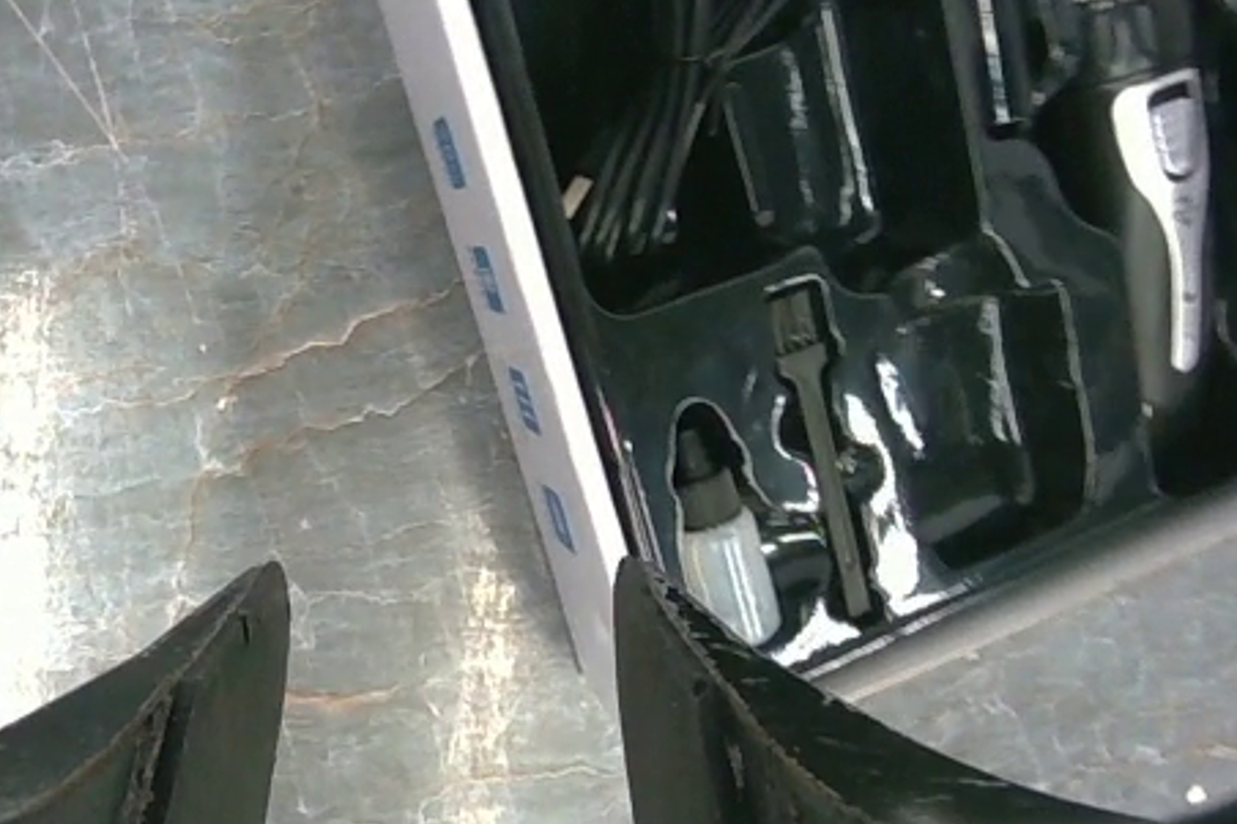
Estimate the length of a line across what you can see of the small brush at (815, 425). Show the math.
True size ≈ 7.9 cm
Endpoints: (794, 289), (846, 613)
Apparent size = √((846 − 794)² + (613 − 289)²) = 328 px
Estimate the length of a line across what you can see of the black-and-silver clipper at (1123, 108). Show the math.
True size ≈ 3.7 cm
Endpoints: (1053, 116), (1203, 101)
Apparent size = √((1203 − 1053)² + (116 − 101)²) = 151 px
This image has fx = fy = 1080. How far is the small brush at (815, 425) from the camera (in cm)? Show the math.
Depth = focal length × true size ÷ apparent size = 1080 × 7.9 ÷ 328 = 26.0 cm
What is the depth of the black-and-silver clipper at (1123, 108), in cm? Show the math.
Depth = focal length × true size ÷ apparent size = 1080 × 3.7 ÷ 151 = 26.5 cm
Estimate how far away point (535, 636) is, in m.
0.30
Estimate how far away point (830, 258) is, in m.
0.28
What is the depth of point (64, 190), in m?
0.25
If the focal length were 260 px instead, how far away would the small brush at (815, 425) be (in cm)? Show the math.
Depth = focal length × true size ÷ apparent size = 260 × 7.9 ÷ 328 = 6.3 cm
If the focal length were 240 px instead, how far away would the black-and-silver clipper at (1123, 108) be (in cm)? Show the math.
Depth = focal length × true size ÷ apparent size = 240 × 3.7 ÷ 151 = 5.9 cm
